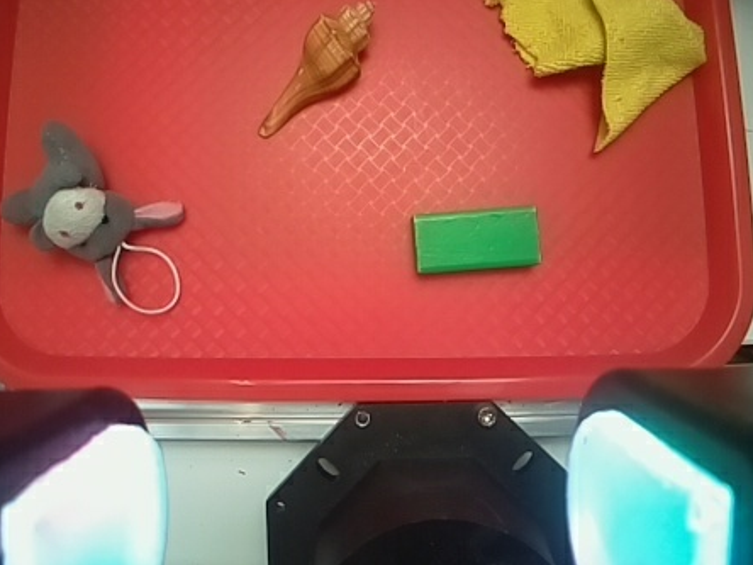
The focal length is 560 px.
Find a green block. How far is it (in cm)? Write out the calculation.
Pixel: (475, 241)
Endpoints: (414, 245), (539, 236)
Apparent size = sqrt((539 - 414)^2 + (245 - 236)^2) = 125 px
Actual size: about 6.2 cm
Distance = focal length * actual size / apparent size = 560 * 6.2 / 125 = 27.8 cm
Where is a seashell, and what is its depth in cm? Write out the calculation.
Pixel: (319, 67)
Endpoints: (300, 61), (348, 85)
Apparent size = sqrt((348 - 300)^2 + (85 - 61)^2) = 54 px
Actual size: about 2.8 cm
Distance = focal length * actual size / apparent size = 560 * 2.8 / 54 = 29.0 cm
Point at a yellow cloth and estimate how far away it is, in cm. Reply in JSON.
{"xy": [594, 24], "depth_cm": 27.6}
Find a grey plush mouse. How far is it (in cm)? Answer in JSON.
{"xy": [78, 209], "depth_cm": 26.5}
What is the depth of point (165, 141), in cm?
29.6
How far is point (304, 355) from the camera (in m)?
0.28
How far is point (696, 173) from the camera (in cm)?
28.7
